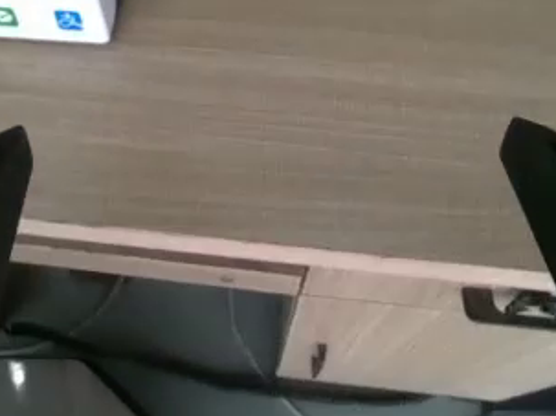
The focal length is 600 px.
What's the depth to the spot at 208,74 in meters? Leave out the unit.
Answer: 0.401
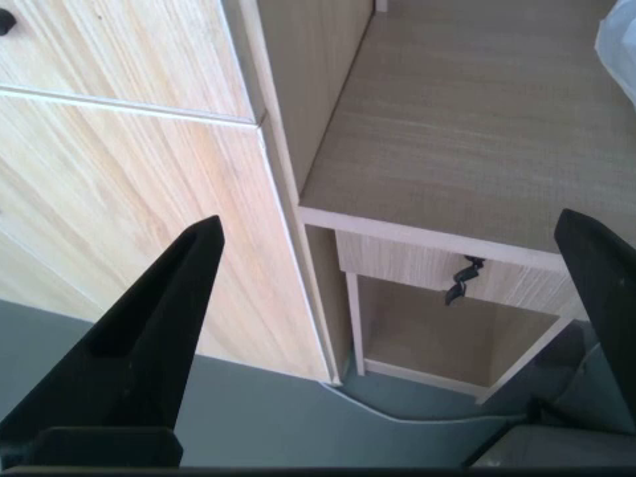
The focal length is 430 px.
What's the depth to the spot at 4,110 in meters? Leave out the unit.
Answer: 0.379
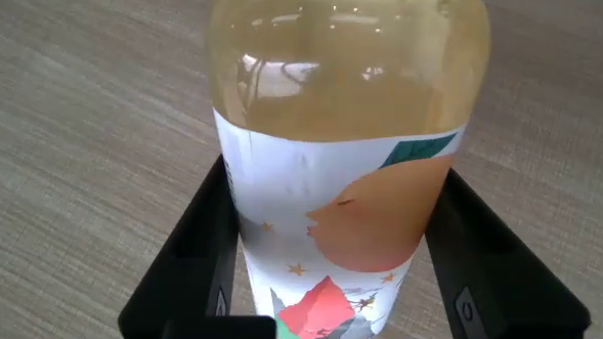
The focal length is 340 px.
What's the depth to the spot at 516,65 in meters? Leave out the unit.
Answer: 0.235
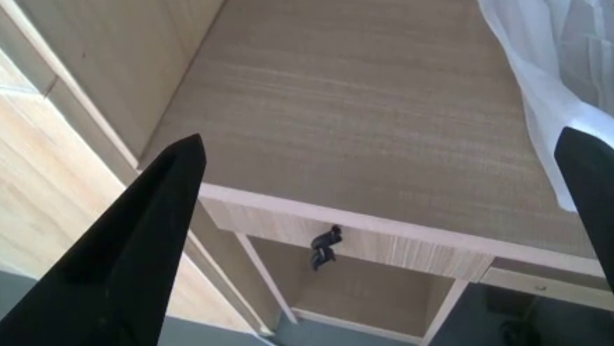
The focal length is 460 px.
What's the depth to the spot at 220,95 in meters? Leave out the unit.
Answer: 0.426
